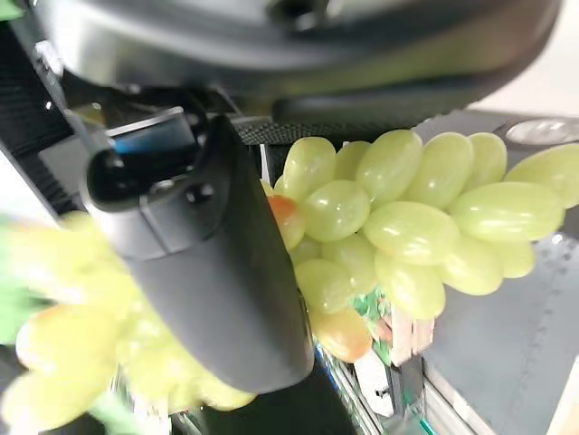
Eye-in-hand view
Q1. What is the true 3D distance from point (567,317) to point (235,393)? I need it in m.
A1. 0.575 m.

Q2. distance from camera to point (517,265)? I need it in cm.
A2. 10.5 cm.

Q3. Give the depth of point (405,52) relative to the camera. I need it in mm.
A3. 45 mm.

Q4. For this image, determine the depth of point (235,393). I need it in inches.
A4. 3.9 in.

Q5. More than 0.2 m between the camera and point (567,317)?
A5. Yes.

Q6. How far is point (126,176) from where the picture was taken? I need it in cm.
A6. 5.4 cm.

